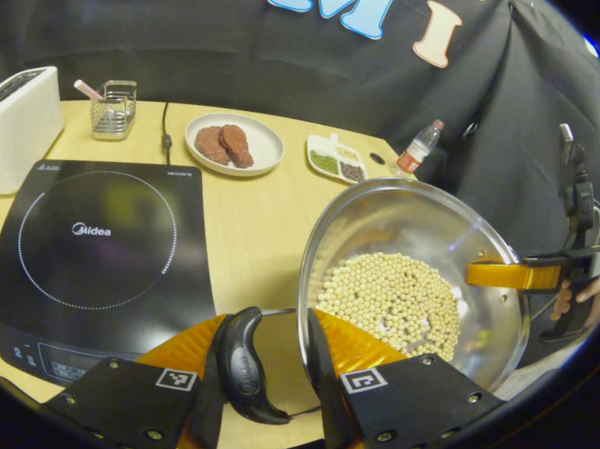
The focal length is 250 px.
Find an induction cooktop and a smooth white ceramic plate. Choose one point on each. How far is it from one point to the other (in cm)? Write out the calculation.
Induction cooktop: pixel (99, 288), depth ≈ 20.0 cm
Smooth white ceramic plate: pixel (267, 149), depth ≈ 54.7 cm
Gap in the image plane ≈ 29.1 cm
Depth gap = 54.7 - 20.0 = 34.7 cm
Distance = sqrt(gap in the image plane^2 + depth gap^2) = sqrt(29.1^2 + 34.7^2) = 45.3 cm
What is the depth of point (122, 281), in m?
0.22
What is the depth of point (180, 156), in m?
0.46
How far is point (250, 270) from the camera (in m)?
0.34
